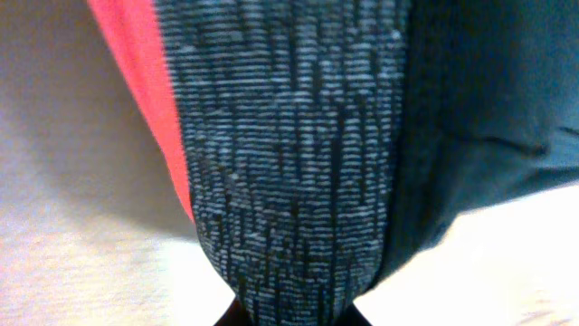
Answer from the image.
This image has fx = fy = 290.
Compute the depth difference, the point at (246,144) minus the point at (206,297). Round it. -4 cm
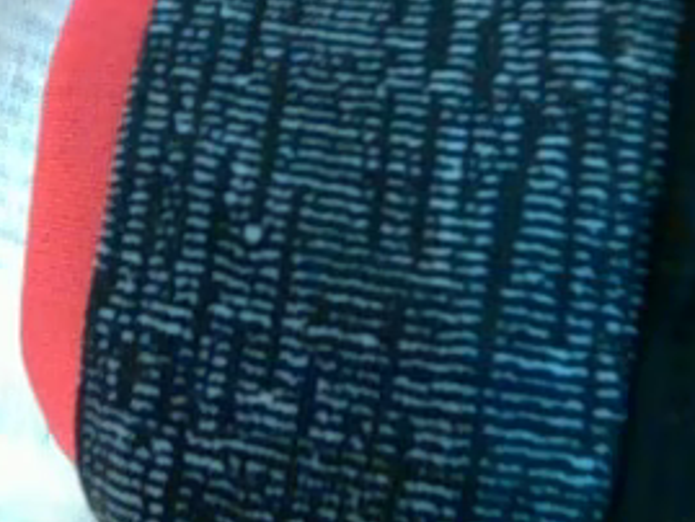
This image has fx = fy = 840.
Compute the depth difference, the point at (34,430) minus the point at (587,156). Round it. 14 cm
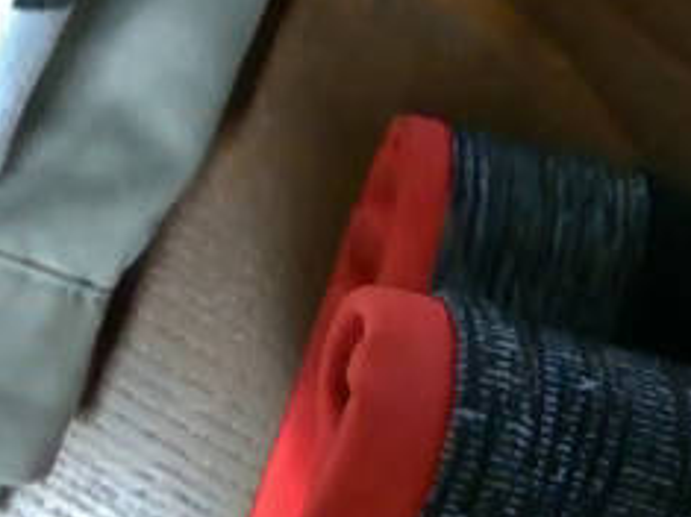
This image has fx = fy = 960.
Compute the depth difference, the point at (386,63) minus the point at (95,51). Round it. 3 cm
